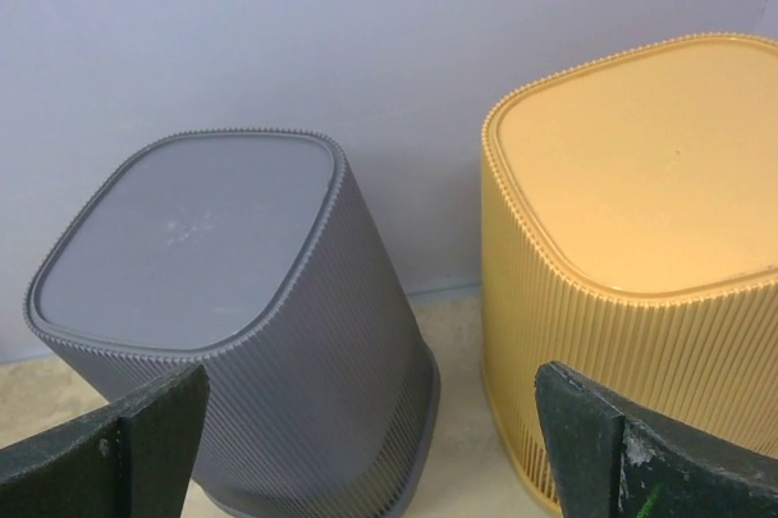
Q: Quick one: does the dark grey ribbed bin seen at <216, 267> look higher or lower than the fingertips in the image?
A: higher
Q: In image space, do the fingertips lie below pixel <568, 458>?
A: no
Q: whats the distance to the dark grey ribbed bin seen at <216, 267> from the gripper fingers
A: 21.5 centimetres
